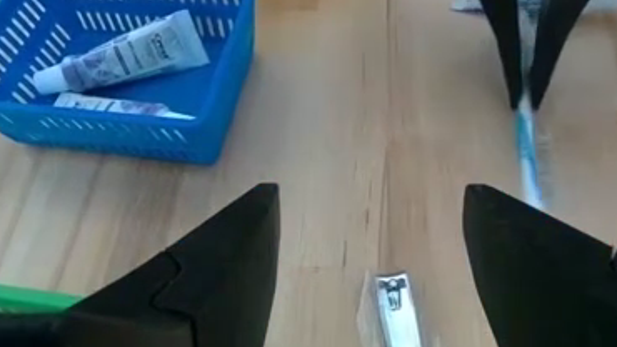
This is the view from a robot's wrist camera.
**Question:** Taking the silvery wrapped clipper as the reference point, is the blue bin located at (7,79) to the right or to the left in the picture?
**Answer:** left

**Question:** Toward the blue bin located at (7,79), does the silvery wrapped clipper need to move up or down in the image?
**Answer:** up

